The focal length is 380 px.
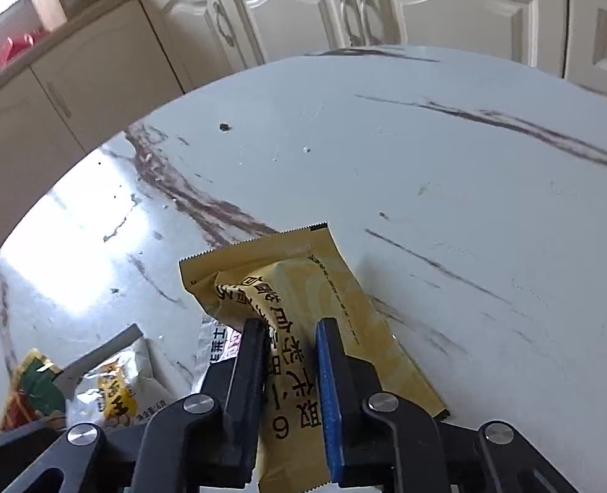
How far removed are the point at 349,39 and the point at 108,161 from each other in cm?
61.2

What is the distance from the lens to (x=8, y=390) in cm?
17.6

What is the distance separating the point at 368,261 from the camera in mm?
178

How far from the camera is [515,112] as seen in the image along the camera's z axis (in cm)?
21.8

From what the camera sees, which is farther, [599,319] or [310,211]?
[310,211]

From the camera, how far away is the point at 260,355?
3.97 inches

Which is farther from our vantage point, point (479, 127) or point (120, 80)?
point (120, 80)

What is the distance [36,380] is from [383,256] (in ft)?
0.648

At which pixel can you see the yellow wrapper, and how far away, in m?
(290, 311), 0.122 m

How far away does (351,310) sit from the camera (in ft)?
0.456

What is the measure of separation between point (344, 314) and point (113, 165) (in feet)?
0.873

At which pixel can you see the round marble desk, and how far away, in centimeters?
(537,329), 13.4 centimeters

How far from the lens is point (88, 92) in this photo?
1.004 metres

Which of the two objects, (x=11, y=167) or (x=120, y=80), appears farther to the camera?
(x=120, y=80)

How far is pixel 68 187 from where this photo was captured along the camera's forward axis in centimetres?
30.5

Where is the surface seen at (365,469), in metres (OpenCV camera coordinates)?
(0.013, 0.045, 0.067)

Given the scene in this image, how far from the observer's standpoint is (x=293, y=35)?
31.59 inches

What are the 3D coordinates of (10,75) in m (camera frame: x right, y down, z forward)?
(-0.841, -0.488, 0.773)

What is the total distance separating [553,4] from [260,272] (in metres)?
0.620
